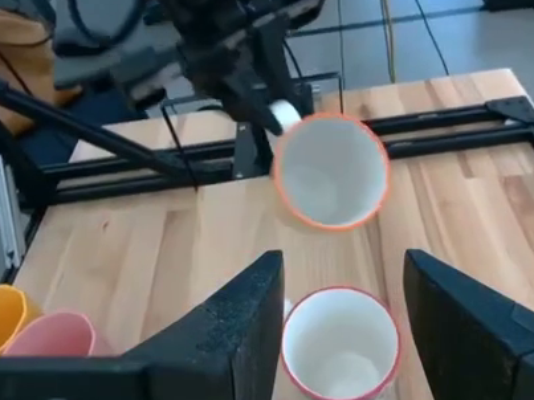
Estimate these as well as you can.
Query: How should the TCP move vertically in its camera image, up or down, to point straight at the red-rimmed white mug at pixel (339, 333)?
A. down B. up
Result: A
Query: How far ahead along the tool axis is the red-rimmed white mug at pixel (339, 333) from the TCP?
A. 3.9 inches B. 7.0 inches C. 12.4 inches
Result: B
